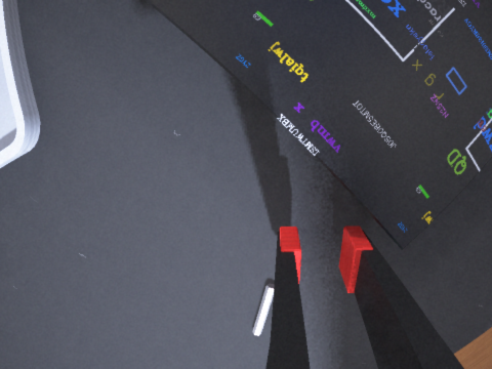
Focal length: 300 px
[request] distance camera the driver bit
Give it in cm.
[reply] Roughly 13.5cm.
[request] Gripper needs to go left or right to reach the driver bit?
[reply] Confirmed: left.
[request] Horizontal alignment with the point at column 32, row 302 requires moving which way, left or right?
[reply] It's left for the point at column 32, row 302.
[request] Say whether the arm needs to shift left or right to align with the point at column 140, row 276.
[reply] Going by the photo, left.
